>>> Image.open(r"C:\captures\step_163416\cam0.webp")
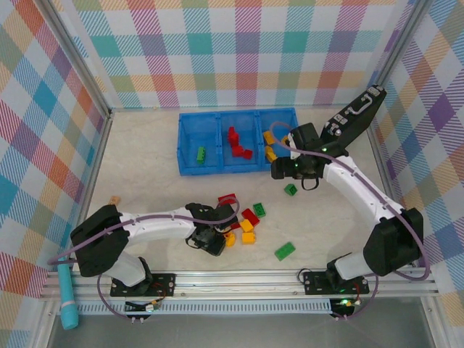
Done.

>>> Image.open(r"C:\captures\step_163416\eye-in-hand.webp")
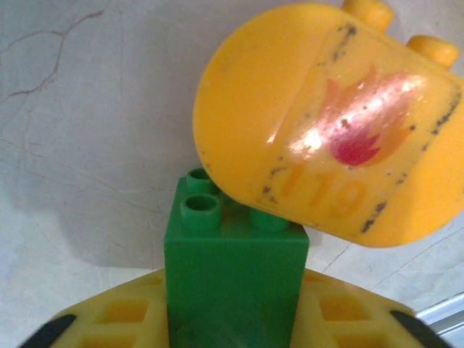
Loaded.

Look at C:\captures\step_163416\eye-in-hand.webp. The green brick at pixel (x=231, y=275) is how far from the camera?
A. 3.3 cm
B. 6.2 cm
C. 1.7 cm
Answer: B.
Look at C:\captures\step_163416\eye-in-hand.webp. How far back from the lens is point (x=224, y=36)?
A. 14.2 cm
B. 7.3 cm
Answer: B.
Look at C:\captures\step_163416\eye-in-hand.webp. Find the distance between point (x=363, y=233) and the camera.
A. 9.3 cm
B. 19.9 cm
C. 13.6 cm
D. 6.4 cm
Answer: D.
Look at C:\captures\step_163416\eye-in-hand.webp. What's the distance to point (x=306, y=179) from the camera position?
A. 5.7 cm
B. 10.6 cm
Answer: A.
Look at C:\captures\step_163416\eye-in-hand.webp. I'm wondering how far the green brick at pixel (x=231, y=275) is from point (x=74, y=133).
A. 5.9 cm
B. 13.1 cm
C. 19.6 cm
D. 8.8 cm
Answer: A.
